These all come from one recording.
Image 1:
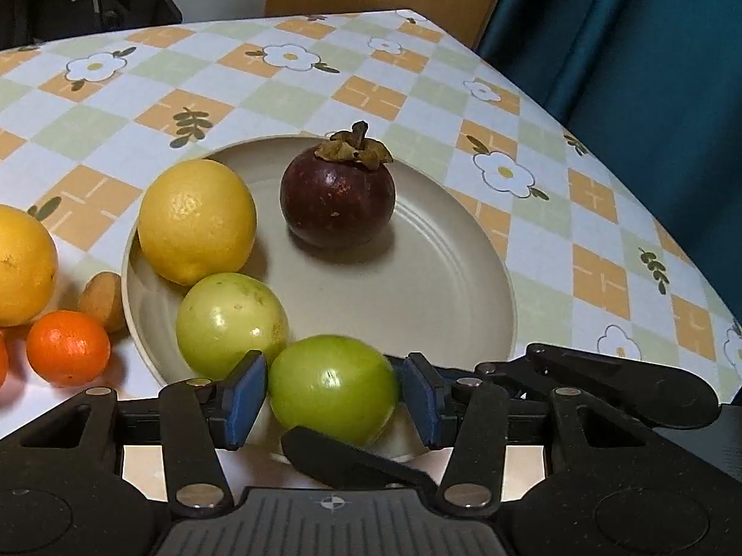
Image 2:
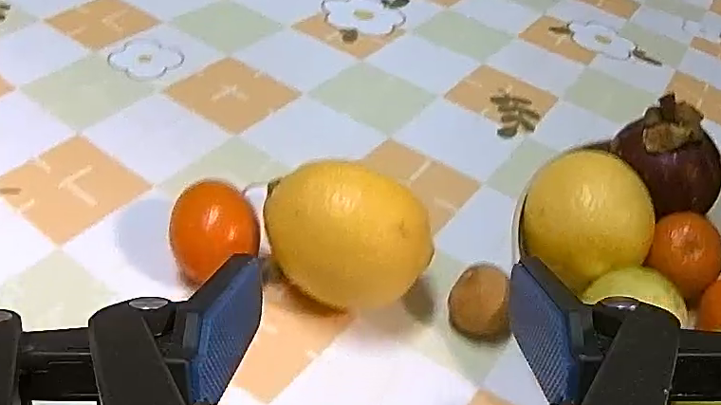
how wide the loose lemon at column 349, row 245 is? The loose lemon at column 349, row 245 has a width of 6.2cm.
